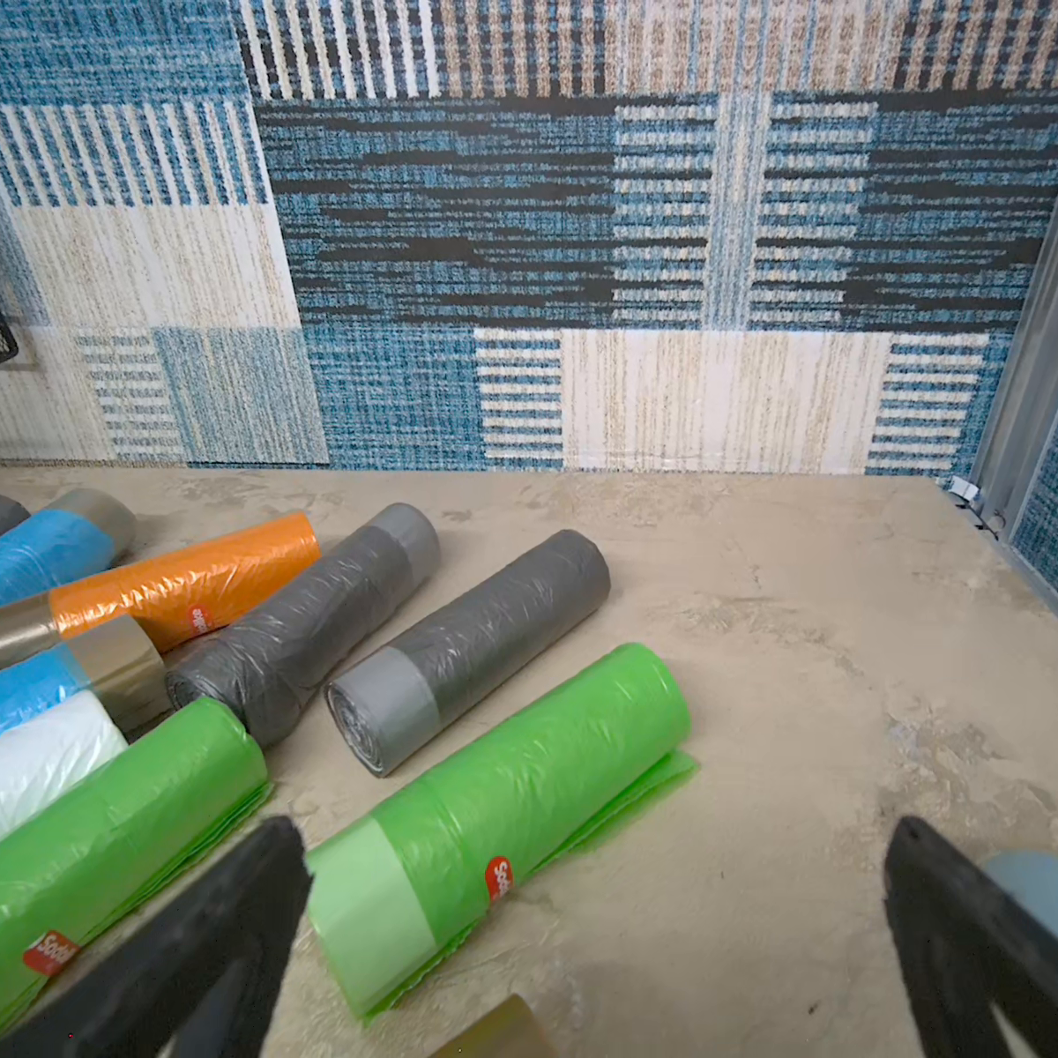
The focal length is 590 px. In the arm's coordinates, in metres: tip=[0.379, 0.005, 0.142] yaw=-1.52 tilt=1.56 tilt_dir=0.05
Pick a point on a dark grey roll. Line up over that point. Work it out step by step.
Dark grey roll: at (401, 696)
Spot straight below the gripper: below the picture
Offset right in the picture ≈ -0.083 m
Offset up in the picture ≈ 0.125 m
Picture right, in the arm's axes = (cos(yaw), sin(yaw)) = (cos(-1.52), sin(-1.52)) = (0.051, -0.999)
Picture up, in the arm's axes = (-sin(yaw), cos(yaw)) = (0.999, 0.051)
Move = offset right × picture right + offset up × picture up = -0.083 × (0.051, -0.999) + 0.125 × (0.999, 0.051) = (0.121, 0.089) m
Goal = tip + move = (0.379, 0.005) + (0.121, 0.089) = (0.500, 0.094) m
Distance to move = √(0.121² + 0.089²) = 0.150 m
Lined up before moving (within 0.02 m)? 0.150 ≥ 0.02, so no
